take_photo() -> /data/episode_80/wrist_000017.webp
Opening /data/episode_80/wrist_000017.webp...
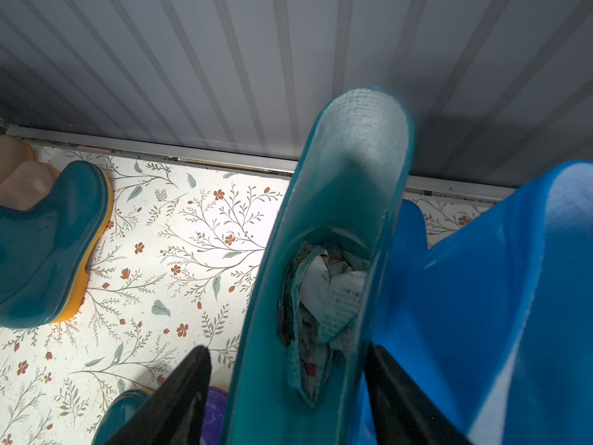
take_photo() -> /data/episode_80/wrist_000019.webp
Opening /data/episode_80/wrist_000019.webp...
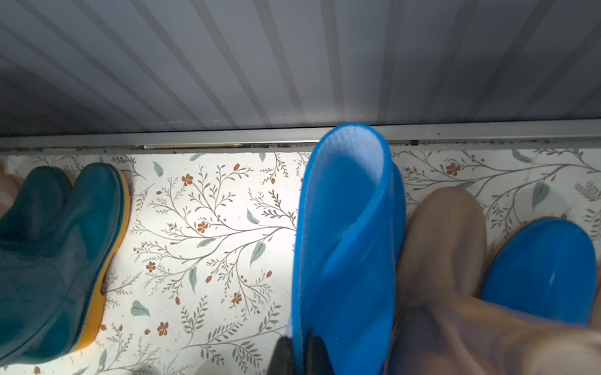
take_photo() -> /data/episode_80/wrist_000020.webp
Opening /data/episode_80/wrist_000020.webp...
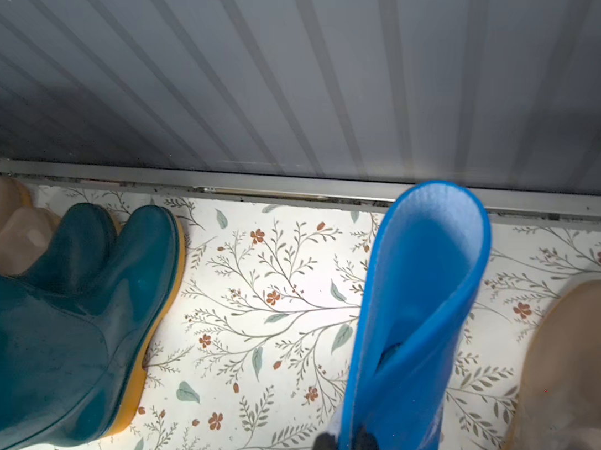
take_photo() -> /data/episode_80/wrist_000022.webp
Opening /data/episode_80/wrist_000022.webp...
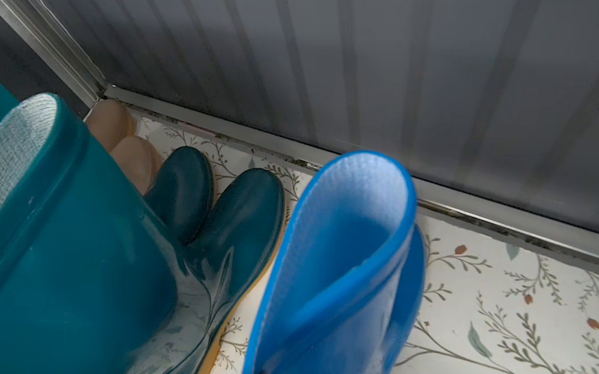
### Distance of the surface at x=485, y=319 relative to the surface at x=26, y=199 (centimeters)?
35.0 centimeters

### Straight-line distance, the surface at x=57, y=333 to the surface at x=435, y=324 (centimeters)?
29.9 centimeters

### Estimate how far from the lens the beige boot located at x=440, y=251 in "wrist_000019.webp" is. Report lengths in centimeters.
28.0 centimeters

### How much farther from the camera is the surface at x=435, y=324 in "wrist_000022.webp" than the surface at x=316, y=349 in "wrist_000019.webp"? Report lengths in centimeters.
25.0 centimeters

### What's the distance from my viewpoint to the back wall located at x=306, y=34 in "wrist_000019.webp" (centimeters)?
26.9 centimeters

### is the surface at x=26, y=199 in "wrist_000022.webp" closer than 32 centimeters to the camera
yes

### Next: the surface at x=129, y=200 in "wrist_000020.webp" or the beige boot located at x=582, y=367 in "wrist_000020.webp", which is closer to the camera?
the beige boot located at x=582, y=367 in "wrist_000020.webp"

